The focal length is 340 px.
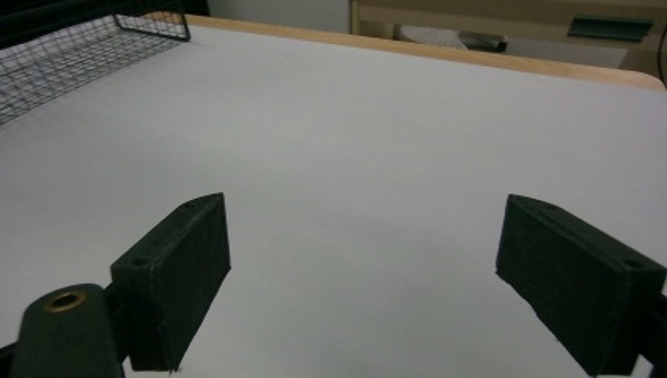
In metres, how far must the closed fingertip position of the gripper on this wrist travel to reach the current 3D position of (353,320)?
0.08

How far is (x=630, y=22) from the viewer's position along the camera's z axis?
1033 mm

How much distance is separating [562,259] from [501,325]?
0.329ft

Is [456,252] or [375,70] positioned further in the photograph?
[375,70]

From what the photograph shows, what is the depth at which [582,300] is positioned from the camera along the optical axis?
2.83 inches

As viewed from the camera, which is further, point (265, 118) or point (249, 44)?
point (249, 44)

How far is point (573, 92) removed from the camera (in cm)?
32.5

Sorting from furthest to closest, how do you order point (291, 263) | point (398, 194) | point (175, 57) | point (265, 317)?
point (175, 57)
point (398, 194)
point (291, 263)
point (265, 317)

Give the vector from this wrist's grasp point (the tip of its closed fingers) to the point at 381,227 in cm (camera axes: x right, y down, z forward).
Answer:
(2.1, 1.7, 9.5)

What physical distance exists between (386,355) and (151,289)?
0.12 m

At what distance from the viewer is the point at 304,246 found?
198 millimetres

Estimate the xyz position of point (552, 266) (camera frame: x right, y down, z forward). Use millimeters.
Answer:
(52, 18, 80)

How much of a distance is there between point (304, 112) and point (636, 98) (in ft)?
1.00

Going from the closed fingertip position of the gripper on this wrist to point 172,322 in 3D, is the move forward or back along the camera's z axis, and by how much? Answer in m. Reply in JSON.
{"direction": "back", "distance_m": 0.044}

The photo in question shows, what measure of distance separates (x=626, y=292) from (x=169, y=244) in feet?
0.29

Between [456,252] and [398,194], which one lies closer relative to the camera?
[456,252]

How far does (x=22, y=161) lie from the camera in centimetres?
26.9

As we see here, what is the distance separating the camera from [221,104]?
1.077 ft

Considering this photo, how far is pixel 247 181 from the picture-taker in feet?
0.80

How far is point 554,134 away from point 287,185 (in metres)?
0.22

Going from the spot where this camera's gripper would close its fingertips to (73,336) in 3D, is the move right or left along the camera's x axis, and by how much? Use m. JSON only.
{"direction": "left", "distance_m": 0.048}

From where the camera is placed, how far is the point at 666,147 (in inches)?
10.14

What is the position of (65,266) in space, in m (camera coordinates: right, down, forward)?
(-0.152, 0.045, 0.193)

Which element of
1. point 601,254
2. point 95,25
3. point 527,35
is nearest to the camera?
point 601,254

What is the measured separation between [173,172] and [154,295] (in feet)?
0.69

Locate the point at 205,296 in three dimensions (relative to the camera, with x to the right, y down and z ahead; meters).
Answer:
(-0.031, 0.026, 0.083)

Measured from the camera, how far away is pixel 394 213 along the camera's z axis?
21.6cm
